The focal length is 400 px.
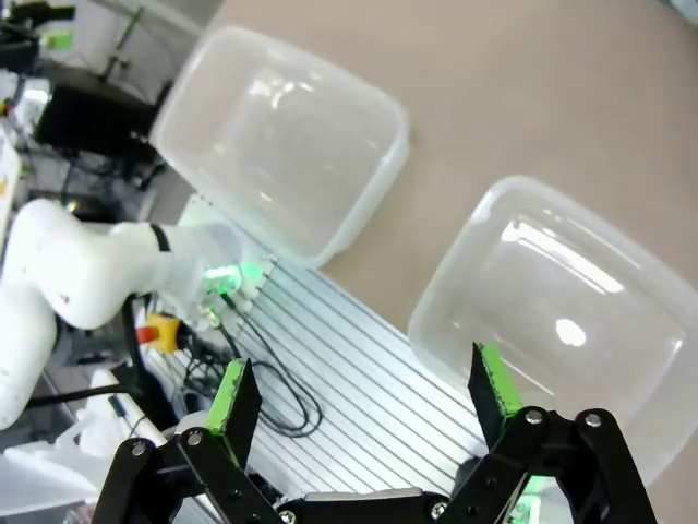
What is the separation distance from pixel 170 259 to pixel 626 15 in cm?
75.8

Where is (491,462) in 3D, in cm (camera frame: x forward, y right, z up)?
(8.1, 3.3, -4.5)

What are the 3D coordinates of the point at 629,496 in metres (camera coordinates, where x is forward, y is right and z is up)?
(0.062, 0.063, -0.050)

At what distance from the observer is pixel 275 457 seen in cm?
73.1

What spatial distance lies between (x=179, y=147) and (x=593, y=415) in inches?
26.93

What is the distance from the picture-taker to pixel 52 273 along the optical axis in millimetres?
399

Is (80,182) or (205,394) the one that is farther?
(80,182)

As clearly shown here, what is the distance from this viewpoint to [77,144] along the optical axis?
129.6 cm

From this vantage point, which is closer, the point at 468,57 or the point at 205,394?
the point at 468,57

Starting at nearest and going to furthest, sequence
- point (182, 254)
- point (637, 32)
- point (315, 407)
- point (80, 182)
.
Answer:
point (637, 32) → point (182, 254) → point (315, 407) → point (80, 182)

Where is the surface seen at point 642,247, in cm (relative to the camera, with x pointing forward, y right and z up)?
(36.5, 33.6, 2.7)

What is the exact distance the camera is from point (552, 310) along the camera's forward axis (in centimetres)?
41.0

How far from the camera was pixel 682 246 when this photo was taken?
1.126ft

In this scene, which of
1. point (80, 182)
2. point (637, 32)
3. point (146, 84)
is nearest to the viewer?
point (637, 32)

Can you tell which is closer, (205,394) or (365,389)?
(365,389)

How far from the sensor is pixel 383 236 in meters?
0.484

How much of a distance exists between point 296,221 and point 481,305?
265mm

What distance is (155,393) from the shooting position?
0.794 metres

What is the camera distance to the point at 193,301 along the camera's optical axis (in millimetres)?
683

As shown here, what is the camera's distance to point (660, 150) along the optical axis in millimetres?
348

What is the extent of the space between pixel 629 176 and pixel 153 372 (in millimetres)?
974

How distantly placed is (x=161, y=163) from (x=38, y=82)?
2.648 ft

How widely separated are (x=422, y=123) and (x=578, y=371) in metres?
0.353
